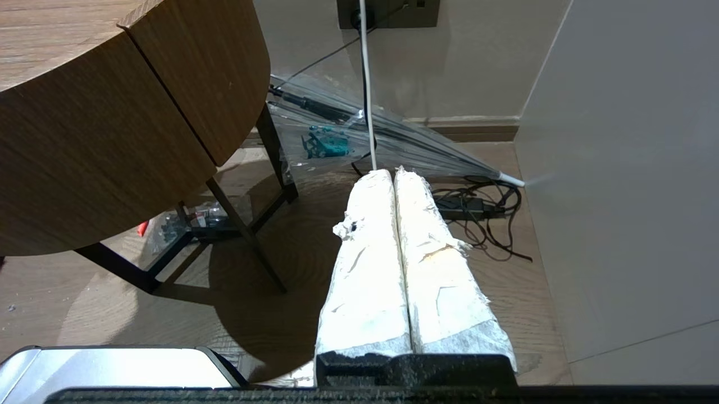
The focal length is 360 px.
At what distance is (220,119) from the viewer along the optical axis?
13.26 inches

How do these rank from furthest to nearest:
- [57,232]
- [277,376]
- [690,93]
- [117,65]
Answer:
[277,376]
[690,93]
[57,232]
[117,65]

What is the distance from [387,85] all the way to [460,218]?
329 millimetres

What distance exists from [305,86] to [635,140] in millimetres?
580

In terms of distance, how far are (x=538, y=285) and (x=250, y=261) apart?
59.7cm

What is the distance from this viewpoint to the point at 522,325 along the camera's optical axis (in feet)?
2.269

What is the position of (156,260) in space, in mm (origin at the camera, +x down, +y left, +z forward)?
(117, 417, 743)

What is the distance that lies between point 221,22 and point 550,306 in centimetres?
72.1

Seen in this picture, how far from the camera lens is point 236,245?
2.620 ft

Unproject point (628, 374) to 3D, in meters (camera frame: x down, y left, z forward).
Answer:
(0.229, -0.360, 0.481)

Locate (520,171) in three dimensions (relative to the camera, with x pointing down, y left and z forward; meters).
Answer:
(-0.074, -0.375, 0.843)

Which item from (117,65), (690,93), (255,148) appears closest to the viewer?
(117,65)

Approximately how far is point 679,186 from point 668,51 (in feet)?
0.491

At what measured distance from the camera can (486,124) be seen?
862 millimetres

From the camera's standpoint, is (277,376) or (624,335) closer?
(624,335)

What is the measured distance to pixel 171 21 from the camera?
251 mm

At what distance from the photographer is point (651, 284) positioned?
43.3 centimetres

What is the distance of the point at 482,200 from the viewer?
2.662 ft

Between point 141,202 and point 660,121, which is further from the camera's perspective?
point 660,121

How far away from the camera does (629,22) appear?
0.456 meters

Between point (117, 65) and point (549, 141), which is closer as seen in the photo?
point (117, 65)

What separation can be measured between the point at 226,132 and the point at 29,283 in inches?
30.65

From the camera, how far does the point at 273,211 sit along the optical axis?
82.5cm
